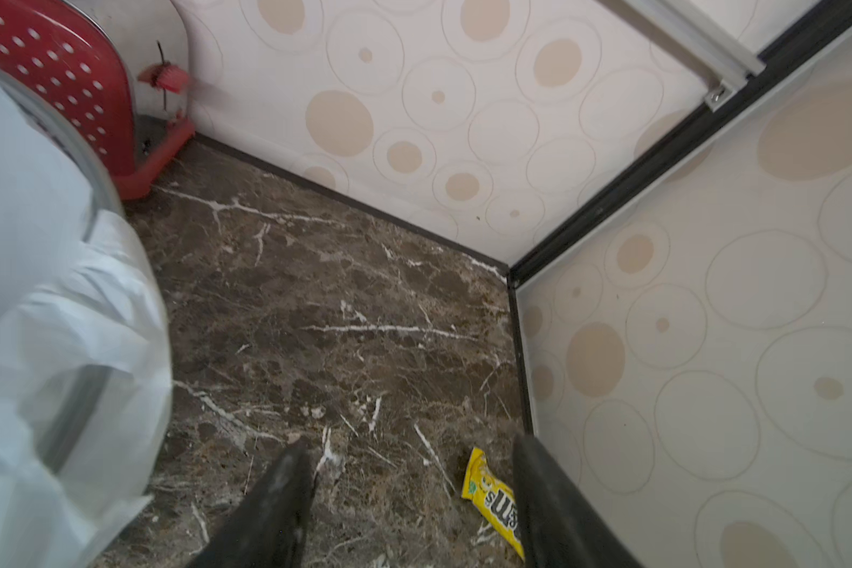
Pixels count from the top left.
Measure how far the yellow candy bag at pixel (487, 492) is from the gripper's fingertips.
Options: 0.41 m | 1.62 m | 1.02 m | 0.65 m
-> 0.41 m
